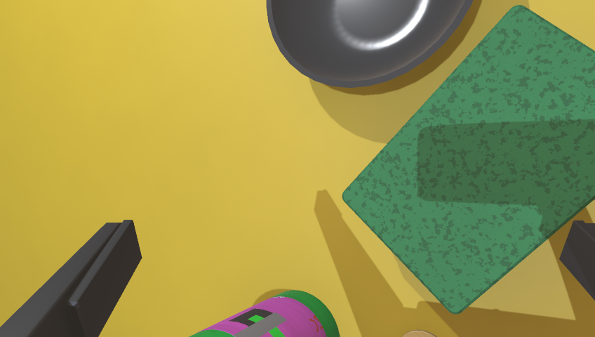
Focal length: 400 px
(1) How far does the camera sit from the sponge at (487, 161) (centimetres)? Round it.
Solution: That's 14 cm.
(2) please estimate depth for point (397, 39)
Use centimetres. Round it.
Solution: Its depth is about 19 cm.
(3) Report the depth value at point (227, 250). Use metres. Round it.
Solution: Approximately 0.24 m.
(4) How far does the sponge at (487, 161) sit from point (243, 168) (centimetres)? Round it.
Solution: That's roughly 14 cm.
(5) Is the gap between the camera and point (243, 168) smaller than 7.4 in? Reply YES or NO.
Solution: NO
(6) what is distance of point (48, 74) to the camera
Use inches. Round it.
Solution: The depth is 13 in.
